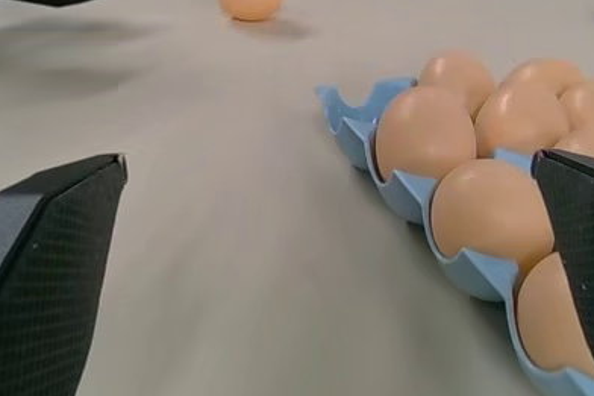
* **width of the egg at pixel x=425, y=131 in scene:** 4.2 cm
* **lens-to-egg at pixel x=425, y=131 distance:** 25.1 cm
